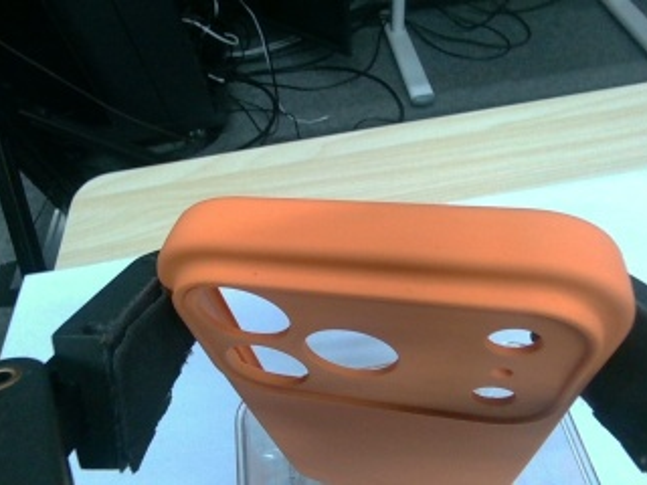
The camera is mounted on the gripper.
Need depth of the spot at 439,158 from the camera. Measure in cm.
31.6 cm

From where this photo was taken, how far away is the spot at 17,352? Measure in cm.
24.9 cm

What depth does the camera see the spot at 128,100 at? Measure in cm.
117.7 cm

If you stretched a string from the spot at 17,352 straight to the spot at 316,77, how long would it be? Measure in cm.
135.4 cm

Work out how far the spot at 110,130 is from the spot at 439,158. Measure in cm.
114.7 cm

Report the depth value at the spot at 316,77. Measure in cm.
144.9 cm

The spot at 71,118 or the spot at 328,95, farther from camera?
the spot at 328,95

